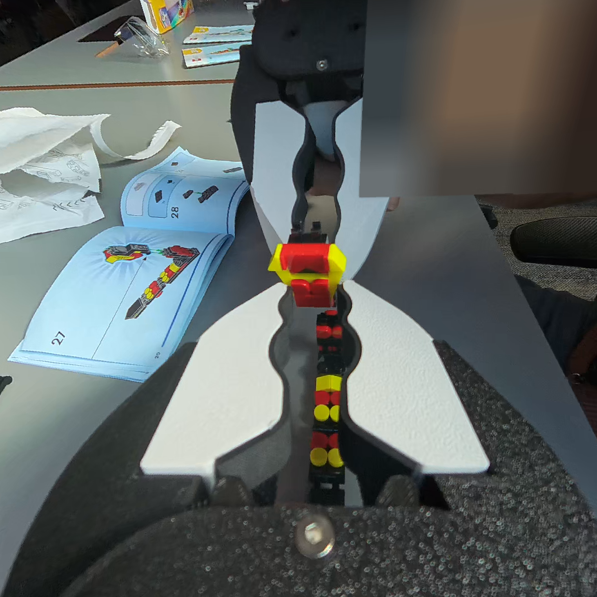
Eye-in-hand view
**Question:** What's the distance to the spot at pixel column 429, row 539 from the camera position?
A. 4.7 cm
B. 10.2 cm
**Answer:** A.

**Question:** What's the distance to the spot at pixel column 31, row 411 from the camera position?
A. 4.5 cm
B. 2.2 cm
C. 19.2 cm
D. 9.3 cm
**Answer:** C.

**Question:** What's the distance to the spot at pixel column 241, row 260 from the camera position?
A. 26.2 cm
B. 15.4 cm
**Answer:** A.

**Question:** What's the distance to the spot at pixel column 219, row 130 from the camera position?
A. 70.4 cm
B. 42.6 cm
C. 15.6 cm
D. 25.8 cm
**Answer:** B.

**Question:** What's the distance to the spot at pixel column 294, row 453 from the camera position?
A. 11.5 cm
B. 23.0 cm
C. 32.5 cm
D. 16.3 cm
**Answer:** D.

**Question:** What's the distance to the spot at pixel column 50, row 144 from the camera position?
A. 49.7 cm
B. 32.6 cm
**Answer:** B.

